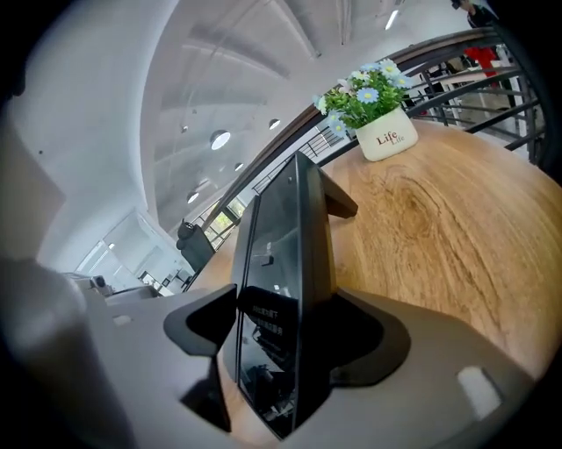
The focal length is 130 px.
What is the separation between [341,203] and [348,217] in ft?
0.127

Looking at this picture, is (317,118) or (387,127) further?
(317,118)

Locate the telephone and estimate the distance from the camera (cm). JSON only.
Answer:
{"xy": [281, 237], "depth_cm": 11.2}

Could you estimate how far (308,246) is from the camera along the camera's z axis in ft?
0.321

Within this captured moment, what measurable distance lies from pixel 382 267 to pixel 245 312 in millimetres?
134

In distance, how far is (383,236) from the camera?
0.399ft

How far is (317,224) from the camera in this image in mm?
106

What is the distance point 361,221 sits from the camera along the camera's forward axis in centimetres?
16.0

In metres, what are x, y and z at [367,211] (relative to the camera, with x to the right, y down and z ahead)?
(0.118, -0.018, 0.164)

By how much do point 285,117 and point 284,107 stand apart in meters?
0.462

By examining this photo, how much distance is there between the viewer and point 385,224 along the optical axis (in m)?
0.129

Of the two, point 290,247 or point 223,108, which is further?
point 223,108

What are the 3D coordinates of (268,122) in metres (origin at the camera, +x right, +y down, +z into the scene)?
(-0.617, -4.603, 5.041)

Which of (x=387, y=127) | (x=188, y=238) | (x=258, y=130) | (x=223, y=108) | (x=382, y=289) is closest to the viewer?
(x=382, y=289)

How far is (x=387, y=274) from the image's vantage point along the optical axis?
9.2 cm

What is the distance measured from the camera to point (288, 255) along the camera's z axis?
0.102 metres

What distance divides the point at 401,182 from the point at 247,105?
21.064 feet

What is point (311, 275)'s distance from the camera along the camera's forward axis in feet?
0.296
